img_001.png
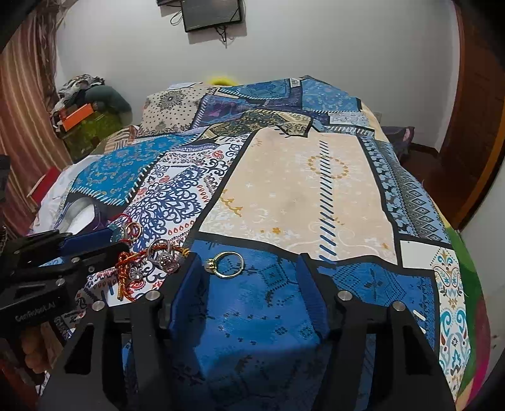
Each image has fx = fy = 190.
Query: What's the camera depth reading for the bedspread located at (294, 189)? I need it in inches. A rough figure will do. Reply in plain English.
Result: About 7 inches from the camera.
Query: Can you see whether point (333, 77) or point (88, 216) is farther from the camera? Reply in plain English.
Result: Point (333, 77) is the farther one.
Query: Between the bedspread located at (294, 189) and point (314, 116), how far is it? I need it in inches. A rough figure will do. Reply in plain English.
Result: Around 15 inches.
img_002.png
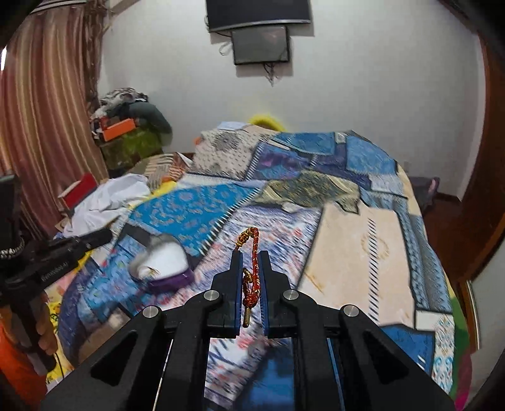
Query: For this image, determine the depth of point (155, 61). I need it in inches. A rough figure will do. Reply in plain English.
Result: The camera is 48 inches from point (155, 61).
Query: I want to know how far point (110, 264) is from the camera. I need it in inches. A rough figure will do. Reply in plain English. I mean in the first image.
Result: The camera is 5 inches from point (110, 264).
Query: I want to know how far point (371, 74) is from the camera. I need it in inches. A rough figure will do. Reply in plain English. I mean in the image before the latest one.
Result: I'd estimate 38 inches.
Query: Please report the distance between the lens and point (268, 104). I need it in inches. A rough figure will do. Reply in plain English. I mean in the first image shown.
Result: 23 inches.
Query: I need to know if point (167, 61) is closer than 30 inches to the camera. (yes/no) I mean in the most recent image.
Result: No
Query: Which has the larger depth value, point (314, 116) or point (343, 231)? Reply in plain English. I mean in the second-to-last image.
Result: Point (314, 116) is further away.
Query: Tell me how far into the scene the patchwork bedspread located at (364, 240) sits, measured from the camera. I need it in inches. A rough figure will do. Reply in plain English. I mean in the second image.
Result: The patchwork bedspread located at (364, 240) sits about 11 inches away.
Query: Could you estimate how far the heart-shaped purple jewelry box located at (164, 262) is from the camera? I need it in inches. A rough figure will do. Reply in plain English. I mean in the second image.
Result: Estimated at 11 inches.
